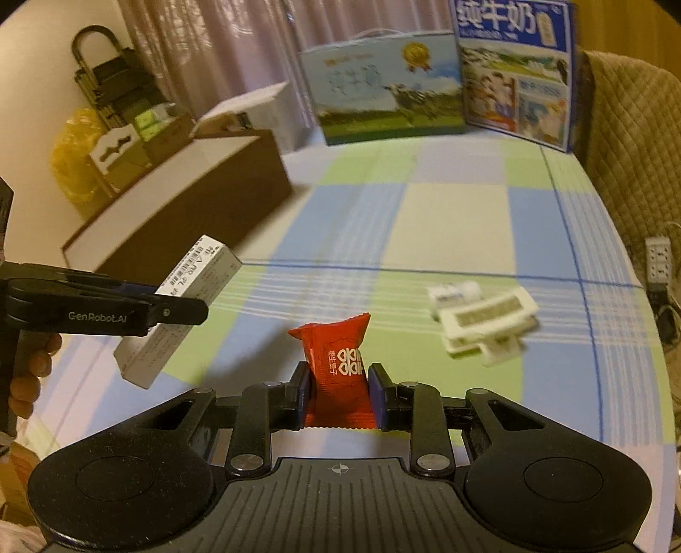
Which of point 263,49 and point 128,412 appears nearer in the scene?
point 128,412

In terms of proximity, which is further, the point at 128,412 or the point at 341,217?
the point at 341,217

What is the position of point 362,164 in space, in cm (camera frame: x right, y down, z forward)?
(3.8, -21.7, 50.0)

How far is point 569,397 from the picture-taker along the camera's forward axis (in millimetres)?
198

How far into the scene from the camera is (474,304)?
24.9 centimetres

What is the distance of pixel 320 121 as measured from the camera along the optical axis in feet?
1.763

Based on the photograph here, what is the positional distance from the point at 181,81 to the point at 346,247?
5.968 ft

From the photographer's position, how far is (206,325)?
1.135 feet

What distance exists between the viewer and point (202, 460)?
0.055 meters

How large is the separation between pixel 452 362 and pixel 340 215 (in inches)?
9.88

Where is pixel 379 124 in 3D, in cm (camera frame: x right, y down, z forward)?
(7.2, -31.2, 52.5)

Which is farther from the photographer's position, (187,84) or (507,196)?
(187,84)

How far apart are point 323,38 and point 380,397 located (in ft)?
5.125

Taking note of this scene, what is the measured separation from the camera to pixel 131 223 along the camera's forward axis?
0.488 meters

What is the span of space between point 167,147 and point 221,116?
2.517 ft

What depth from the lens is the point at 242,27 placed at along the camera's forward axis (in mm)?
1097

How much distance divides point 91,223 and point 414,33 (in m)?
0.638

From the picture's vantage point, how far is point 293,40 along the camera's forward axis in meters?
1.102

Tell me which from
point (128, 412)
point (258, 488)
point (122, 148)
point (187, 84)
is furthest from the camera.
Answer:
point (187, 84)

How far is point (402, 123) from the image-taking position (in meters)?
0.513

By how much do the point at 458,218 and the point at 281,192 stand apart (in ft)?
0.863

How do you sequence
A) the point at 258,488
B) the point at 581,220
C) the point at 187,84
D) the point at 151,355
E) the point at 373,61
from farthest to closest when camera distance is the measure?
the point at 187,84
the point at 373,61
the point at 581,220
the point at 151,355
the point at 258,488

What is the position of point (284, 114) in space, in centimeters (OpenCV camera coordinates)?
(-10.8, -35.6, 55.1)
